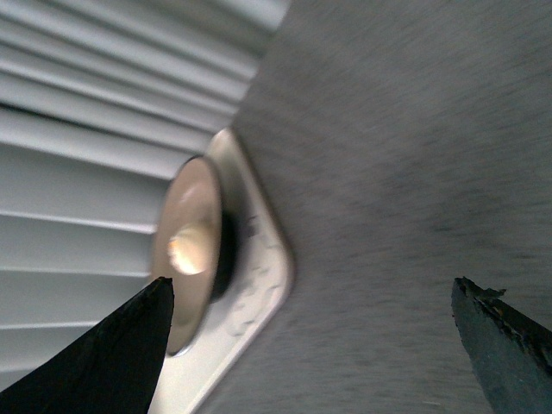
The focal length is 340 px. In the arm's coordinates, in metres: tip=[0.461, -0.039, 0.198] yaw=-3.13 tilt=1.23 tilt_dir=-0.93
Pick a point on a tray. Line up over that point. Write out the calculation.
Tray: pixel (259, 293)
Where the gripper would land: (502, 305)
Error right in the image ≈ -0.203 m
Error up in the image ≈ 0.021 m
Image right, in the arm's axes = (cos(yaw), sin(yaw)) = (cos(-3.13), sin(-3.13)) = (-1.000, -0.012)
Image up, in the arm's axes = (-sin(yaw), cos(yaw)) = (0.012, -1.000)
Move = error right × image right + error up × image up = -0.203 × (-1.000, -0.012) + 0.021 × (0.012, -1.000) = (0.203, -0.019) m
New position = tip + move = (0.461, -0.039) + (0.203, -0.019) = (0.664, -0.058) m
Distance to move = √(0.203² + (-0.019)²) = 0.204 m
Already lined up (within 0.02 m)? 0.204 ≥ 0.02, so no
